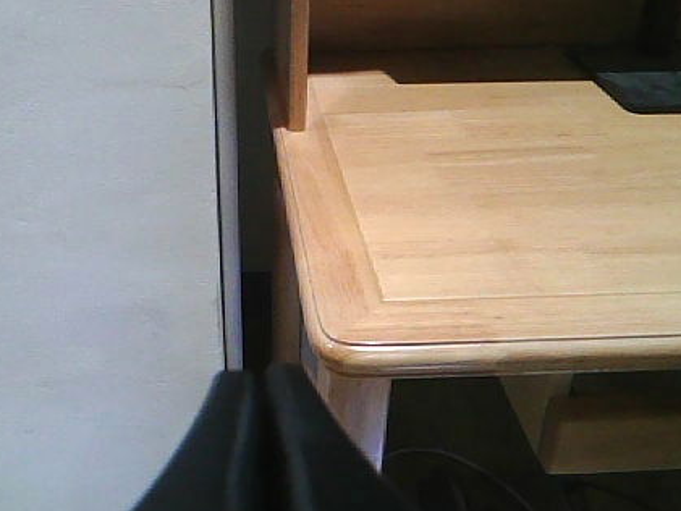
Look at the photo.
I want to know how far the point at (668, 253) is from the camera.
Looks like 55.4 cm.
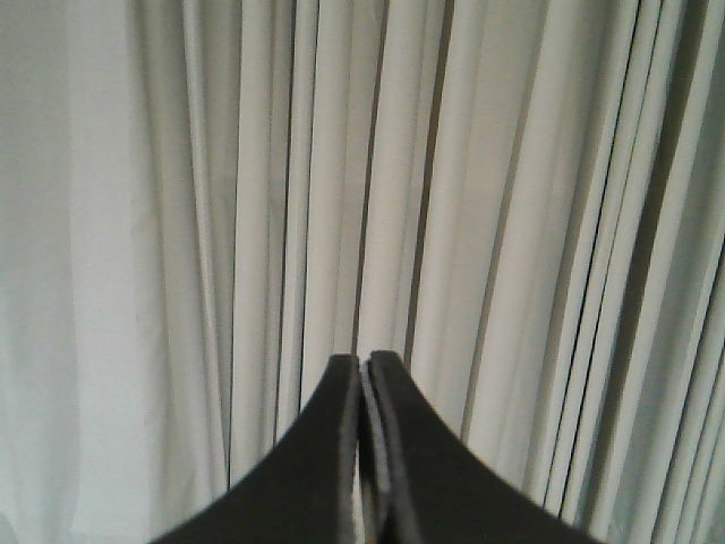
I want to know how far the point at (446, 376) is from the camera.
Looks like 112.5 cm.
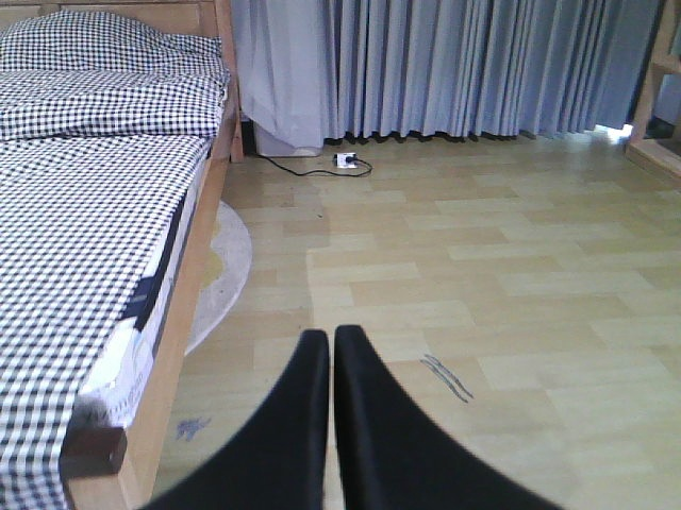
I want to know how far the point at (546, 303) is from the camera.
Looks like 165.9 cm.
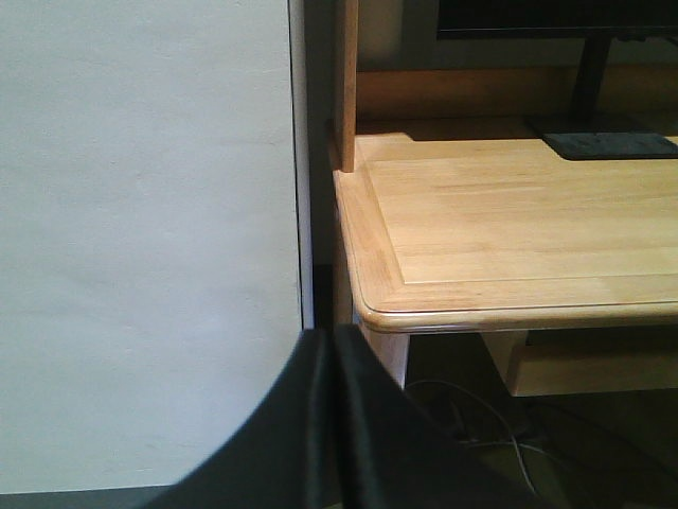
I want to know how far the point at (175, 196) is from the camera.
Looks like 70.2 cm.
